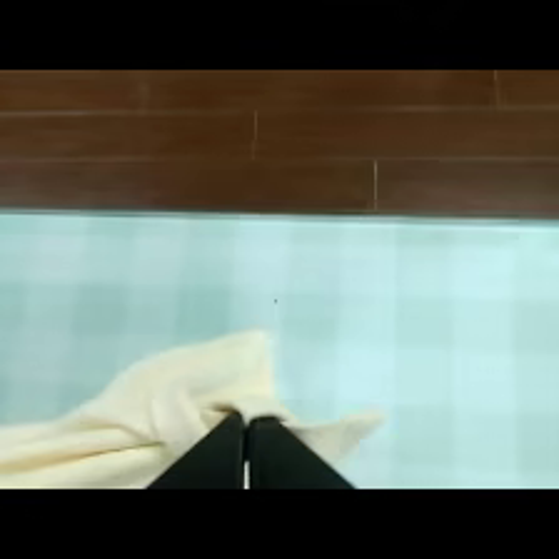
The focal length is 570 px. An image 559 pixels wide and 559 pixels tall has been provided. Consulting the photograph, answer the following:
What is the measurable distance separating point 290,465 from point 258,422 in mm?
35

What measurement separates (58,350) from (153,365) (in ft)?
0.246

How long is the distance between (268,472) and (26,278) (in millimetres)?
358

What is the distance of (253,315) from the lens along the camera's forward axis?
1.397 ft

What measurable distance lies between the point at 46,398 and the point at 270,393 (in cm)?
16.7

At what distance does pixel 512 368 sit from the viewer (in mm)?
396

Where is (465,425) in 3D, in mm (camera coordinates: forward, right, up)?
(390, 151, -78)

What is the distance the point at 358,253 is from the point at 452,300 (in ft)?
0.251

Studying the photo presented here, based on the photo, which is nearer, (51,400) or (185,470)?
(185,470)

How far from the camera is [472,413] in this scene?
0.391m

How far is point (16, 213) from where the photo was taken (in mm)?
471

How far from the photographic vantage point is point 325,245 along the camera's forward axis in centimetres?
43.5

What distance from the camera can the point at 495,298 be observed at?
0.411 meters

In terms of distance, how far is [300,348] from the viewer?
41.5 centimetres

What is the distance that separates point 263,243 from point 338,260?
2.31 inches

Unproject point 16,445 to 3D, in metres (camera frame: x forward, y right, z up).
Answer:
(0.417, -0.165, -0.098)

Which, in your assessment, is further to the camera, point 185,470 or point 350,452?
point 350,452

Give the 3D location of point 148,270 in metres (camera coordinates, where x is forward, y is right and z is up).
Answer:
(0.445, -0.073, 0.031)

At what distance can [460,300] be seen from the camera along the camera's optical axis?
41.3 cm

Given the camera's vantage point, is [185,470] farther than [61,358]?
No

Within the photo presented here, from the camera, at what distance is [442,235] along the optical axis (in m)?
0.428
